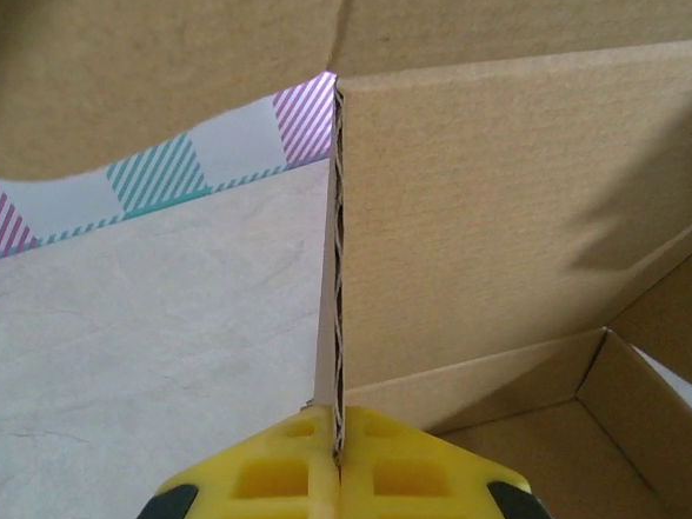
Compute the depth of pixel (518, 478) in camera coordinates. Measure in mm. 65 mm.
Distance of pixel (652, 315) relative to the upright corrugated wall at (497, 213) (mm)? 126 mm.
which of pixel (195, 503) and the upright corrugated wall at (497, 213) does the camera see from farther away The upright corrugated wall at (497, 213).
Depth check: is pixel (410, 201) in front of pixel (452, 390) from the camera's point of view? Yes.
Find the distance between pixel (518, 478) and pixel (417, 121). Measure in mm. 55 mm.
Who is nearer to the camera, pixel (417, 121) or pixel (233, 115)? Pixel (417, 121).
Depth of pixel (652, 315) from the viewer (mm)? 189 mm.
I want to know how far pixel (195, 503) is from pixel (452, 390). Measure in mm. 162 mm.
